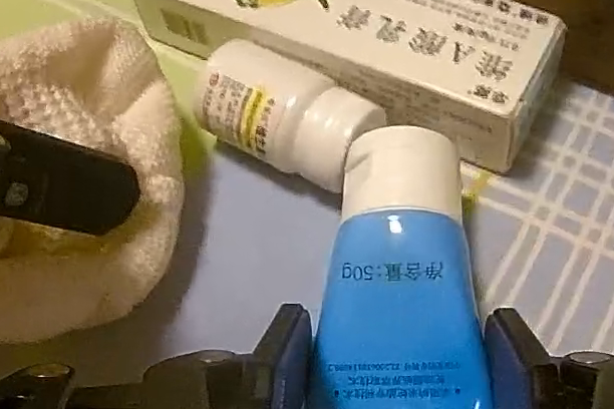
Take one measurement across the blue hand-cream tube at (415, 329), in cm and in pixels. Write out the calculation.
True size ~ 3.0 cm
Endpoints: (317, 329), (481, 329)
Size in pixels = 481 - 317 = 164 px
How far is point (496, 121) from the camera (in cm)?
18.3
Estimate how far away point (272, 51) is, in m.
0.21
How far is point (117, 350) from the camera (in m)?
0.18
